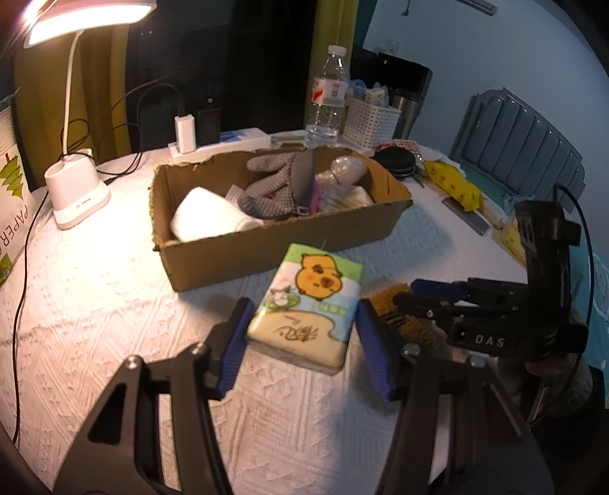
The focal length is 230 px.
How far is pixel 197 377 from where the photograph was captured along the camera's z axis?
2.51 inches

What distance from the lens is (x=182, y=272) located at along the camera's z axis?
16.4 centimetres

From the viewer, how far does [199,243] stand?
0.479ft

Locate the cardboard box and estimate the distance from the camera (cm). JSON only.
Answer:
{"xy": [281, 239], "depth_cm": 18.6}

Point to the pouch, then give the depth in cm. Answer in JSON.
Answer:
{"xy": [385, 304], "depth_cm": 18.9}

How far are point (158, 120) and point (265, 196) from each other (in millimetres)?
664

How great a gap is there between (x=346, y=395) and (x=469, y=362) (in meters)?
0.11

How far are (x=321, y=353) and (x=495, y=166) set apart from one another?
2.35 meters

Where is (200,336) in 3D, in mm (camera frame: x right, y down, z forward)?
(-81, 72, 163)

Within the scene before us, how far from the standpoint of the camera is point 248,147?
389 mm

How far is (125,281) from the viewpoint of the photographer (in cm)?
17.7

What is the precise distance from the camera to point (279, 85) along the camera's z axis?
0.83 m

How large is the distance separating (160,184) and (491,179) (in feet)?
7.83

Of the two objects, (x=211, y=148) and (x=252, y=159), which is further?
(x=211, y=148)

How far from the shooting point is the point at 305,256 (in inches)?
5.07

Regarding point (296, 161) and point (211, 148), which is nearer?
point (296, 161)

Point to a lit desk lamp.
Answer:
(76, 190)

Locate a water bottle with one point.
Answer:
(327, 102)

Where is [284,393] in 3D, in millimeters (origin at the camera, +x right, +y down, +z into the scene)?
(-13, 106, 144)

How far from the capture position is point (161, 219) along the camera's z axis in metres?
0.19

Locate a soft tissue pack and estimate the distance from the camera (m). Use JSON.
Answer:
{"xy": [310, 304], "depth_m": 0.107}

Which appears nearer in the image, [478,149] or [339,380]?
[339,380]
